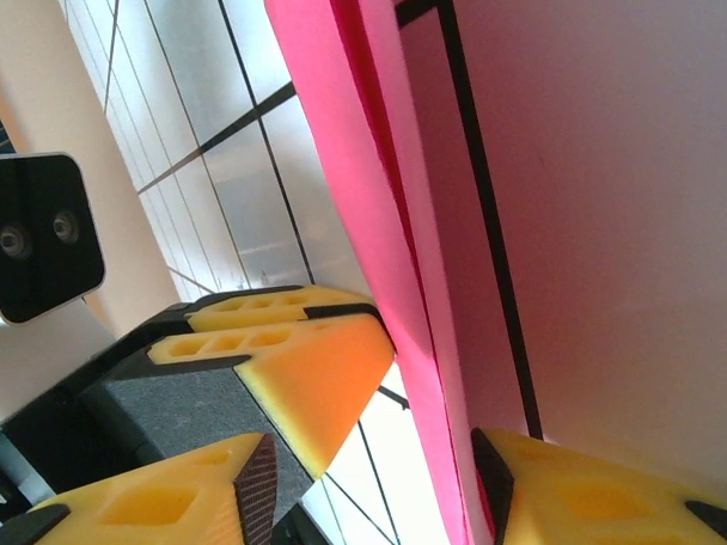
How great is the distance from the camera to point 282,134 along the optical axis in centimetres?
15.3

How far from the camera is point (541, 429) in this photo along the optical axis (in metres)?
0.10

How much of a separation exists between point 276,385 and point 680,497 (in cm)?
7.8

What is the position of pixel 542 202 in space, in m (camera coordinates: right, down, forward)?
(0.029, -0.011, 0.076)

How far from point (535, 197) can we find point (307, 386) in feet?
0.22

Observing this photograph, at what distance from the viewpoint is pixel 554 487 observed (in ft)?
0.22

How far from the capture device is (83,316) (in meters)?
0.16

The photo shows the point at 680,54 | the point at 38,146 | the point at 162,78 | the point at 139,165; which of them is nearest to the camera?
the point at 680,54

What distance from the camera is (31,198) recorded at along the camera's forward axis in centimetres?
13.0

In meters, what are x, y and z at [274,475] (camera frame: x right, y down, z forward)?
(-0.018, 0.042, 0.096)

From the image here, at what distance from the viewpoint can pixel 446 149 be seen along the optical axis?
0.297 feet

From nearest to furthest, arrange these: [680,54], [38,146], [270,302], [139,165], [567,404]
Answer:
1. [680,54]
2. [567,404]
3. [270,302]
4. [139,165]
5. [38,146]

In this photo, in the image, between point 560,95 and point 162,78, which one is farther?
point 162,78

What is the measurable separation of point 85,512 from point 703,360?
86mm

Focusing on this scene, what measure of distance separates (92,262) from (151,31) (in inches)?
6.09

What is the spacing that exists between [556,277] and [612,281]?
0.033 feet

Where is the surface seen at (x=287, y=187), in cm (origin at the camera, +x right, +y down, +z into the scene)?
(-2.6, -3.0, 16.5)

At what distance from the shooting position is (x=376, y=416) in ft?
0.58

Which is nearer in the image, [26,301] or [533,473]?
[533,473]

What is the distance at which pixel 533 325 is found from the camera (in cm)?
8.9

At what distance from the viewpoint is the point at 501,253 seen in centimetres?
8.9

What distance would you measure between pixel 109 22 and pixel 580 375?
0.38m

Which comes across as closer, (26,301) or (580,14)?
(580,14)
